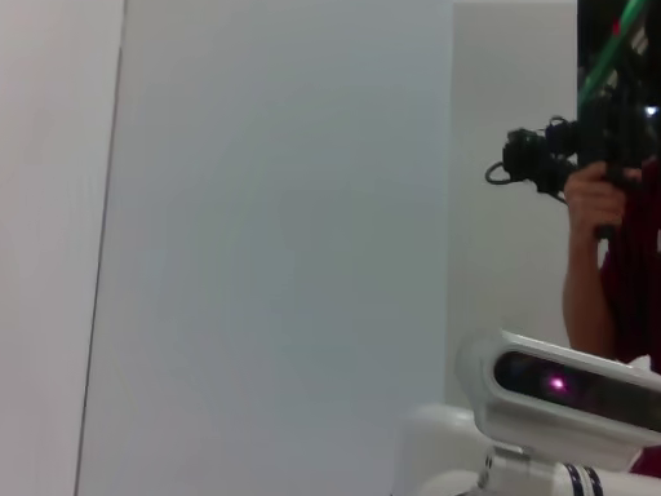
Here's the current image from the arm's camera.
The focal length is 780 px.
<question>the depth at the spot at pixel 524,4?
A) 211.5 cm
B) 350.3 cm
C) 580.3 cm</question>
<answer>A</answer>
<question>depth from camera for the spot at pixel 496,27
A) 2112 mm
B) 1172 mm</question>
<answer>A</answer>
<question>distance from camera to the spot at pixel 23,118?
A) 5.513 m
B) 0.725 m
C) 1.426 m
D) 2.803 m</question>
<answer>B</answer>
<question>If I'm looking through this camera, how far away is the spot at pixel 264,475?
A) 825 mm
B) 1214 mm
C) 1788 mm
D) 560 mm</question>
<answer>A</answer>
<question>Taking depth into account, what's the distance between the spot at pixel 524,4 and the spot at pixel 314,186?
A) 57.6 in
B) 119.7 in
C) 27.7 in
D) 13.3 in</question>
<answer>A</answer>
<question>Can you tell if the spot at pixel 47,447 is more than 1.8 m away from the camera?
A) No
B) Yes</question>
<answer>A</answer>
